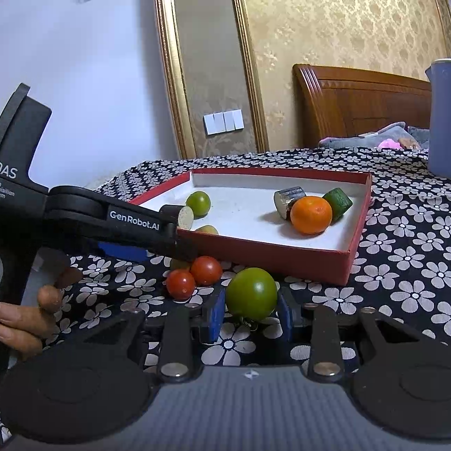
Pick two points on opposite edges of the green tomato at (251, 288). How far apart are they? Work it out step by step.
Actual size ≈ 2.9 cm
Opposite edges: (250, 320), (253, 267)
Apparent size = √((253 − 250)² + (320 − 267)²) = 53 px
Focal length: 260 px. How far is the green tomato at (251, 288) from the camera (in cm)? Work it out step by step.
Distance = focal length × actual size ÷ apparent size = 260 × 2.9 ÷ 53 = 14.2 cm
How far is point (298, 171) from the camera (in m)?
0.370
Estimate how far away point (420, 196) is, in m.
0.312
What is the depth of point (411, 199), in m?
0.289
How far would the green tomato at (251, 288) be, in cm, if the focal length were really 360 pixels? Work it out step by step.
Distance = focal length × actual size ÷ apparent size = 360 × 2.9 ÷ 53 = 19.7 cm
